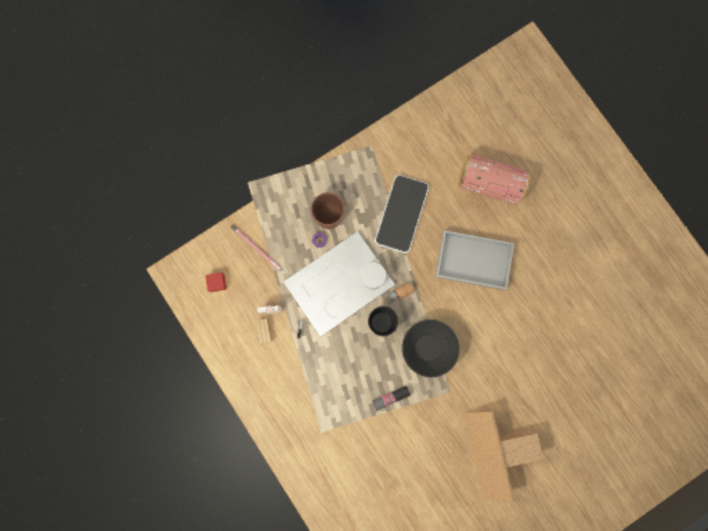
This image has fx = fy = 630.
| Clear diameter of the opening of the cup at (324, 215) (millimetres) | 57 millimeters |
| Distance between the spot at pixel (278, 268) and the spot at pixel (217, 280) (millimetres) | 115 millimeters |
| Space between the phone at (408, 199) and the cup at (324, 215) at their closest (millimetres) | 71 millimeters |
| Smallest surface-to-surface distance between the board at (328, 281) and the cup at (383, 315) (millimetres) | 21 millimeters |
